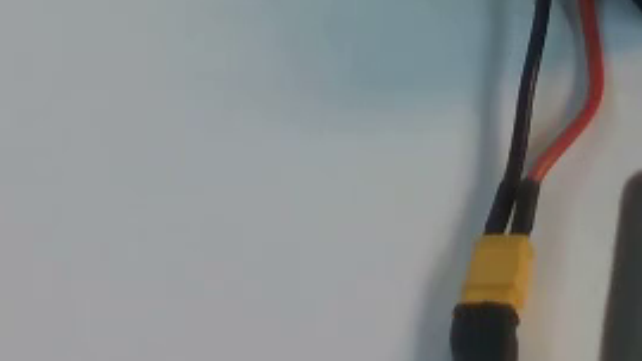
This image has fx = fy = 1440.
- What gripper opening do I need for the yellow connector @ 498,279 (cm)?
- 1 centimeter wide.
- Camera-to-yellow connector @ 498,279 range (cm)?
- Roughly 25 centimeters from the viewpoint.
